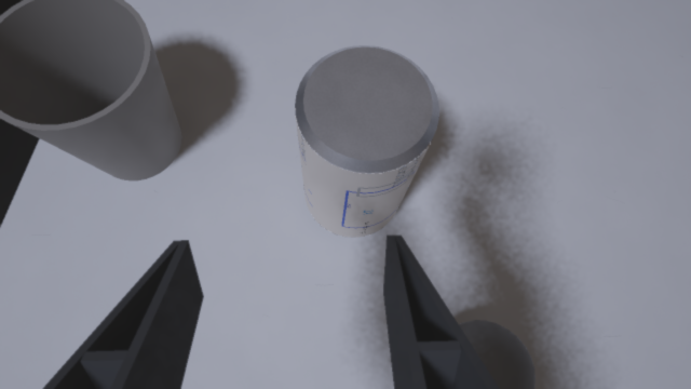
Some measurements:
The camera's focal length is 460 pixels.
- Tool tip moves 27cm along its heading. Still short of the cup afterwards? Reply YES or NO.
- NO
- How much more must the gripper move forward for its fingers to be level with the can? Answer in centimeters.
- 10.4cm
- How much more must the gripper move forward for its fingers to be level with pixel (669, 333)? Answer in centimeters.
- 11.0cm
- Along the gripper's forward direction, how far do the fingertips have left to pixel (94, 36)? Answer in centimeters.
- 20.8cm
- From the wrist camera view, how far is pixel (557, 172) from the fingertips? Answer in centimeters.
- 28.7cm
